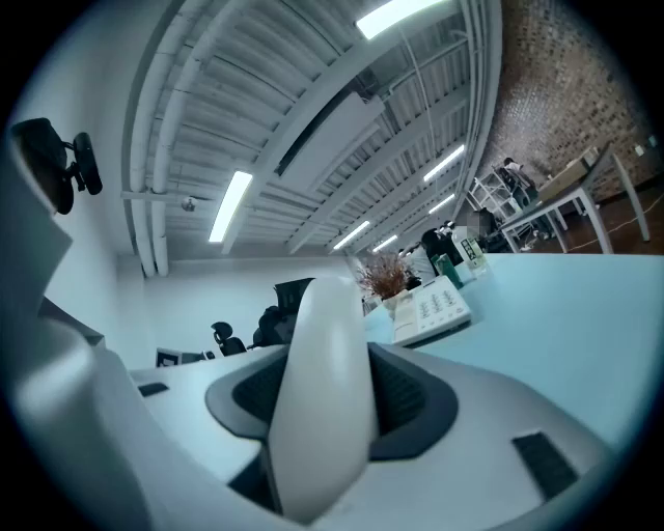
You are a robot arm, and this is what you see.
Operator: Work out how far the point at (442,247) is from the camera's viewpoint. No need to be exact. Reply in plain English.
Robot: The point at (442,247) has a depth from the camera of 1.35 meters.
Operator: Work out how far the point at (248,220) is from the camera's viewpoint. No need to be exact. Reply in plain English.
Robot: The point at (248,220) has a depth from the camera of 2.69 meters.
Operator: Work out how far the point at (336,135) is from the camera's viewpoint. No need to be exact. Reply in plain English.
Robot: The point at (336,135) has a depth from the camera of 1.63 meters.
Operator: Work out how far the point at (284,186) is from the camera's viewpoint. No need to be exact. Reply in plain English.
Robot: The point at (284,186) has a depth from the camera of 2.40 meters.
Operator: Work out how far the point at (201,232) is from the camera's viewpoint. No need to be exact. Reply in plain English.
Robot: The point at (201,232) has a depth from the camera of 2.42 meters.
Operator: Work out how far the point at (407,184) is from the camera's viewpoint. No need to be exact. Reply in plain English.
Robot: The point at (407,184) has a depth from the camera of 3.70 meters.
